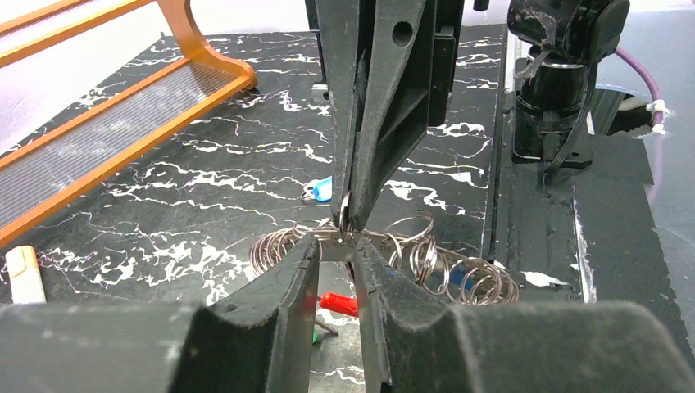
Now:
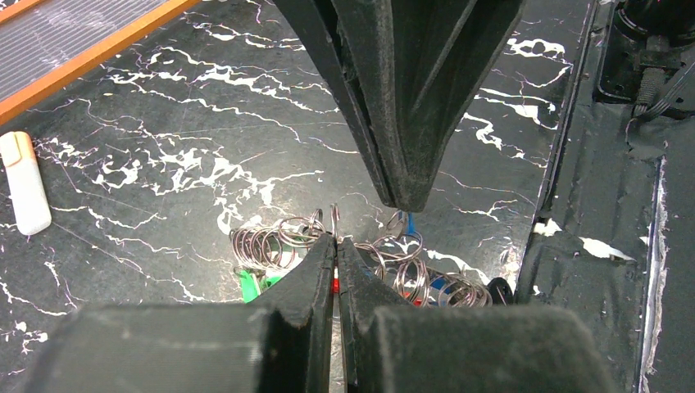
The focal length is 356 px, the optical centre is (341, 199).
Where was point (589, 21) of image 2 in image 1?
[499, 106]
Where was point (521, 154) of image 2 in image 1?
[462, 211]
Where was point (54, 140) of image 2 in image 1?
[56, 250]
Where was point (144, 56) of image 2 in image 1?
[140, 171]
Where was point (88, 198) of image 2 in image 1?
[85, 297]
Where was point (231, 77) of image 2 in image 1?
[215, 179]
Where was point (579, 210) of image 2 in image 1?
[518, 249]
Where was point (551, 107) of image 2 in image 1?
[481, 172]
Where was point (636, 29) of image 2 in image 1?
[532, 108]
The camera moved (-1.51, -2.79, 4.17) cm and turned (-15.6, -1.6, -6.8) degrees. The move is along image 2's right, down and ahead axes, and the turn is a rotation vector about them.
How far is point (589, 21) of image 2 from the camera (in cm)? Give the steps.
Match in image 1: (499, 106)
Lens distortion: small
Without the rotation = (499, 106) rotated by (15.6, 1.6, 6.8) degrees = (547, 13)
Parallax in x = 547 − 589 = -42 px
Pixels from centre = 547 − 341 = 206 px
Depth = (focal length × move right − pixels from centre × move ahead) / parallax = (356 × (-1.51) − 206 × 4.17) / (-42) = (-537.56 − 859.02) / (-42) = -1396.58 / (-42) = 33.3 cm
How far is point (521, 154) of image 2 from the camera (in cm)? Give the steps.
Match in image 1: (462, 211)
Lens distortion: small
Without the rotation = (462, 211) rotated by (15.6, 1.6, 6.8) degrees = (480, 128)
Parallax in x = 480 − 521 = -41 px
Pixels from centre = 480 − 341 = 139 px
Depth = (focal length × move right − pixels from centre × move ahead) / parallax = (356 × (-1.51) − 139 × 4.17) / (-41) = (-537.56 − 579.63) / (-41) = -1117.19 / (-41) = 27.2 cm
